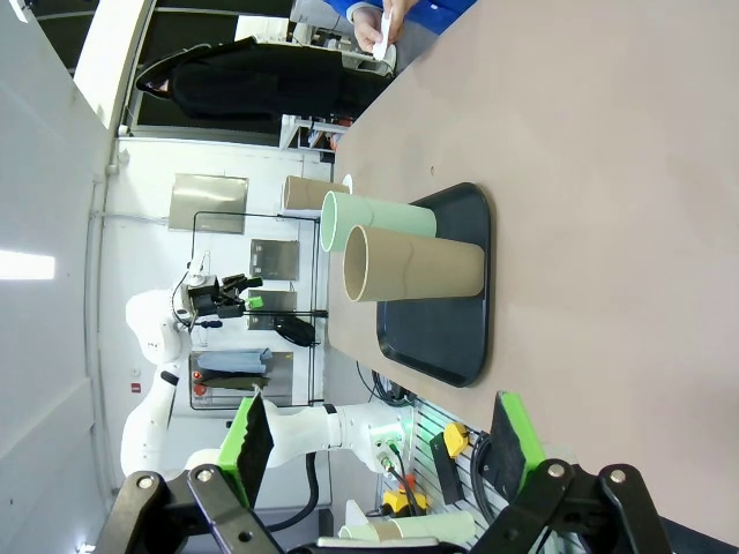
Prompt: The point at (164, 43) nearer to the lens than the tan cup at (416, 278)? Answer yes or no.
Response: no

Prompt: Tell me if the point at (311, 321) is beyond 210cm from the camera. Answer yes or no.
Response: yes

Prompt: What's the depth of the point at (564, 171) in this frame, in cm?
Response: 37cm

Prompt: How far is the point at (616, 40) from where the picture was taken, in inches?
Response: 11in

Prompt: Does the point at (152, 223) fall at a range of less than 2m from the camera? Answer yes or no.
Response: no

